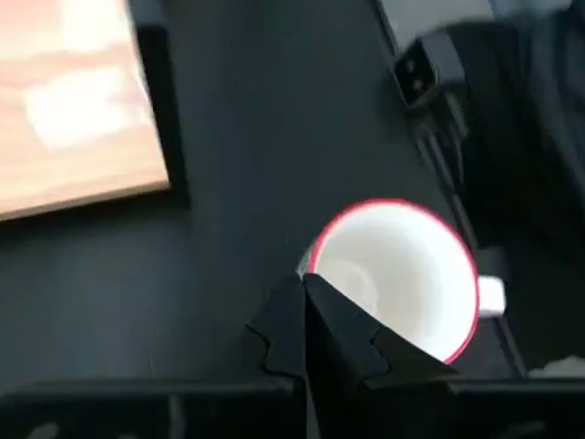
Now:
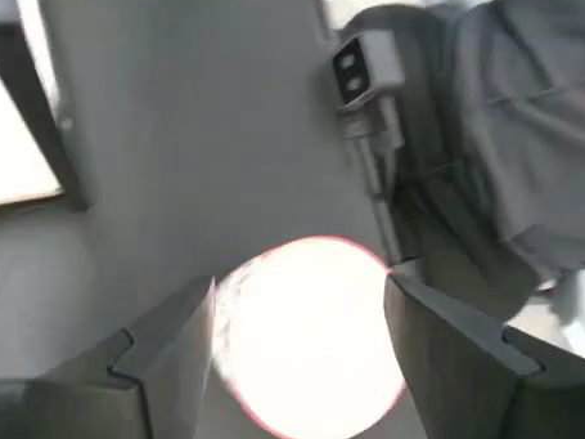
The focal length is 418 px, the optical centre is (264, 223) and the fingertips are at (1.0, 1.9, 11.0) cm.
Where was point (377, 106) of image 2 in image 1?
[441, 103]
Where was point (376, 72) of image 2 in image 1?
[436, 72]
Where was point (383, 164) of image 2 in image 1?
[453, 156]
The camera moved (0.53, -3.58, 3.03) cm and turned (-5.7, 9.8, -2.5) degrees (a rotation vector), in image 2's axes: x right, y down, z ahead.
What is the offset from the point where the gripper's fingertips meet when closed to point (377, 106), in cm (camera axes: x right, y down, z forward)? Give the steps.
Same point in image 1: (441, 103)
Lens distortion: small
With the camera's turn undone = (441, 103) rotated by (5.7, -9.8, 2.5) degrees = (372, 71)
Disparity in y = 71 − 106 = -35 px
Pixels from centre = 71 − 223 = -152 px
Depth = (focal length × move down − pixels from centre × move ahead) ÷ disparity = (418 × (-3.58) − (-152) × 3.03) ÷ (-35) = (-1496.44 − (-460.56)) ÷ (-35) = -1035.88 ÷ (-35) = 29.6 cm
Right of the camera = (x − centre x) × depth ÷ focal length = (377 − 264) × 29.6 ÷ 418 = 8.0 cm
Down from the camera = (y − centre y) × depth ÷ focal length = (106 − 223) × 29.6 ÷ 418 = -8.3 cm
From the fingertips = (right, down, depth) − fingertips = (8.0, -8.3, 29.6) − (1.0, 1.9, 11.0) = (7.0, -10.2, 18.6) cm
If I closed now, would that point be between the fingertips? no
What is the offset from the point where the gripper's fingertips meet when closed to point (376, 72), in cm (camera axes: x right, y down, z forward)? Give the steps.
Same point in image 1: (436, 72)
Lens distortion: small
With the camera's turn undone = (436, 72) rotated by (5.7, -9.8, 2.5) degrees = (369, 39)
Disparity in y = 39 − 72 = -33 px
Pixels from centre = 39 − 223 = -184 px
Depth = (focal length × move down − pixels from centre × move ahead) ÷ disparity = (418 × (-3.58) − (-184) × 3.03) ÷ (-33) = (-1496.44 − (-557.52)) ÷ (-33) = -938.92 ÷ (-33) = 28.5 cm
Right of the camera = (x − centre x) × depth ÷ focal length = (376 − 264) × 28.5 ÷ 418 = 7.6 cm
Down from the camera = (y − centre y) × depth ÷ focal length = (72 − 223) × 28.5 ÷ 418 = -10.3 cm
From the fingertips = (right, down, depth) − fingertips = (7.6, -10.3, 28.5) − (1.0, 1.9, 11.0) = (6.6, -12.2, 17.5) cm
If I closed now, would that point be between the fingertips? no
